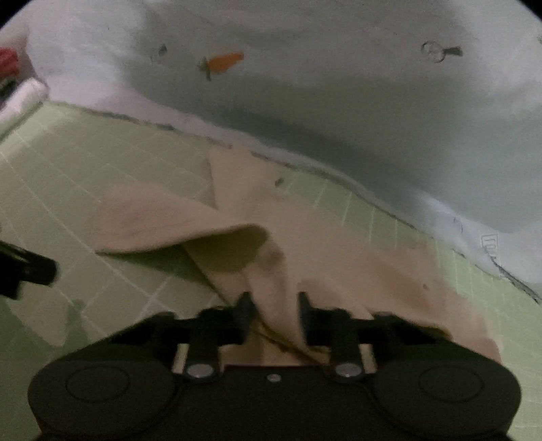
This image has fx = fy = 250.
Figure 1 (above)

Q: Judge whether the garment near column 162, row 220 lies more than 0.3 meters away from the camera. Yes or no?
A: no
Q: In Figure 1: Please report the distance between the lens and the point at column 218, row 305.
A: That's 0.158 meters.
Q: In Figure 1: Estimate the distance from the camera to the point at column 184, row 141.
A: The point at column 184, row 141 sits about 0.295 meters away.
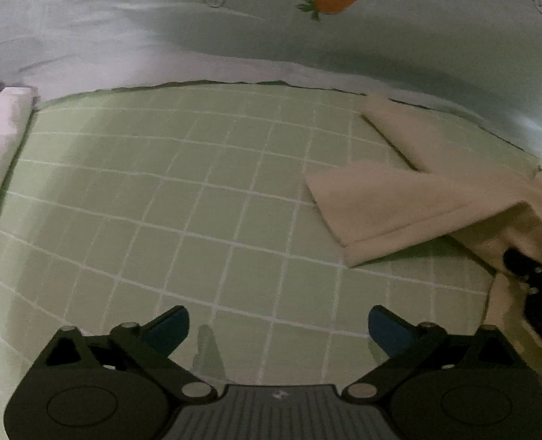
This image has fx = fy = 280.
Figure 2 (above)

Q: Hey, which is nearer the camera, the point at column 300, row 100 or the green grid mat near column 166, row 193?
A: Should be the green grid mat near column 166, row 193.
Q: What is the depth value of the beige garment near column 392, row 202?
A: Around 0.185 meters.
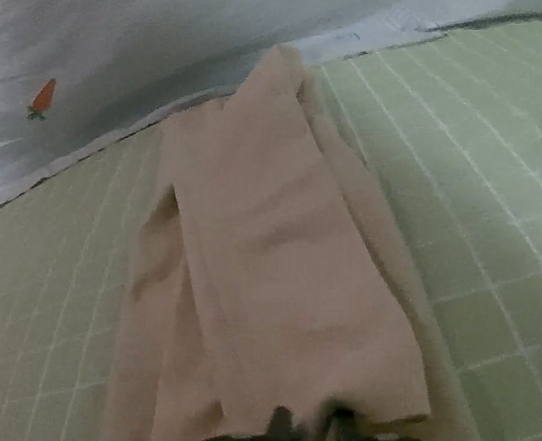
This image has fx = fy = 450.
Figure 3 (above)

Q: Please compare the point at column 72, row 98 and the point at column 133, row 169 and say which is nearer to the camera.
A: It's the point at column 133, row 169.
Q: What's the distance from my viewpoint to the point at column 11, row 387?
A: 0.291 meters, roughly.
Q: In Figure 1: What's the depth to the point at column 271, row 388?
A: 0.051 meters.
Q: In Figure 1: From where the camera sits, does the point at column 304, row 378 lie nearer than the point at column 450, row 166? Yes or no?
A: yes
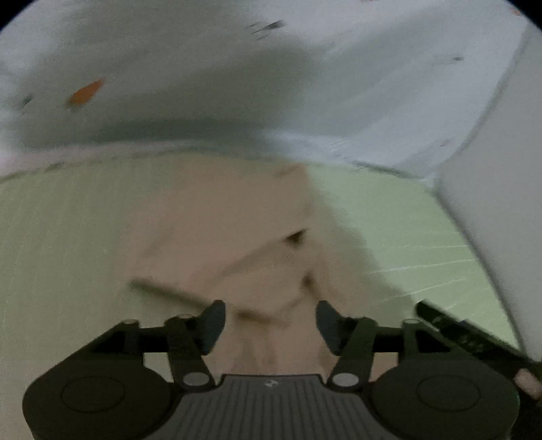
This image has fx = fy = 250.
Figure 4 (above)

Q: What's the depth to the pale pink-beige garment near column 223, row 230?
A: Depth: 0.325 meters.
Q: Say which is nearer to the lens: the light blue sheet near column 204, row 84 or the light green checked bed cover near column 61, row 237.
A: The light green checked bed cover is nearer.
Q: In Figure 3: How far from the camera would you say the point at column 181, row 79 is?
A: About 0.608 meters.
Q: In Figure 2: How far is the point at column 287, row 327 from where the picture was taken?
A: Somewhere near 0.139 meters.
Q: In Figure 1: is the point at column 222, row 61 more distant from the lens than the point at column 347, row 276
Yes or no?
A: yes
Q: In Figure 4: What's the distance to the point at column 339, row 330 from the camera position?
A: About 0.101 meters from the camera.
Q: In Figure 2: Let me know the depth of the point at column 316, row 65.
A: Its depth is about 0.314 meters.
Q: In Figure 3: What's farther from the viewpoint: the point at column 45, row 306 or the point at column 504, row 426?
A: It would be the point at column 45, row 306.
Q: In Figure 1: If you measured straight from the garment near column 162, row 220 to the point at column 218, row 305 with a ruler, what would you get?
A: About 0.080 meters.
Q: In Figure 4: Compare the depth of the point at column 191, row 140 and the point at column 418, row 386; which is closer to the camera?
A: The point at column 418, row 386 is the nearer one.
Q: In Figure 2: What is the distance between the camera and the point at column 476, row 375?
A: The point at column 476, row 375 sits about 0.050 meters away.
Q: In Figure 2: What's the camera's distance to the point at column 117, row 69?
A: The camera is 0.284 meters from the point at column 117, row 69.
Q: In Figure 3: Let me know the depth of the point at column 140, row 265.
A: 0.337 meters or so.
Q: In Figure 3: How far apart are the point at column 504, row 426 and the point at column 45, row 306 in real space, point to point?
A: Somewhere around 0.363 meters.
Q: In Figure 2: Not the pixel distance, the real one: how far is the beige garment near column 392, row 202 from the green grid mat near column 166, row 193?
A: It's about 0.157 meters.
